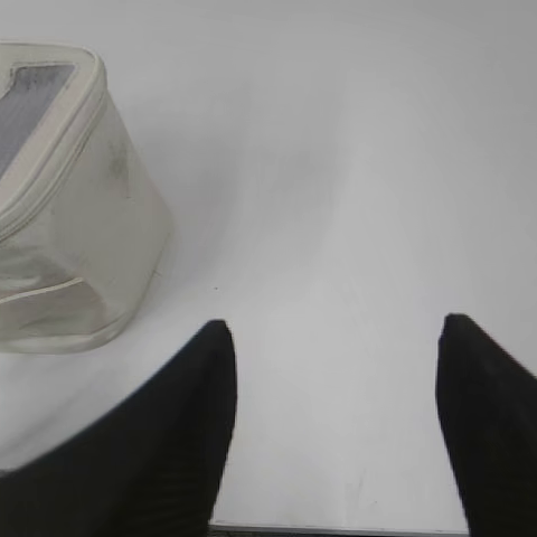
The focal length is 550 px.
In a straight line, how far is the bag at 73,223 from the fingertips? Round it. 9 inches
